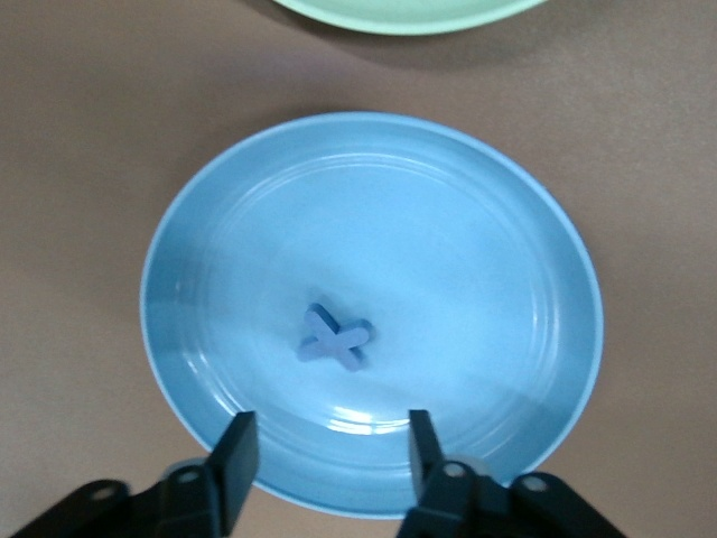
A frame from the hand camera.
<question>Which way should I jog the tool to line it up with the mint green plate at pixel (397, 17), left or right?</question>
<answer>right</answer>
<question>What's the along-axis gap between the gripper tips and the blue cross-shaped letter, in cm? Leave out the unit.</question>
<answer>4.1</answer>
<question>Verify: TCP axis passes within 1 centimetre of the blue cross-shaped letter. Answer yes or no.</question>
<answer>no</answer>
<question>How much do I need to move up or down, in my own frame, to center the gripper on the mint green plate, in cm? Leave out the unit. Use signs: + is down.</question>
<answer>-14.4</answer>
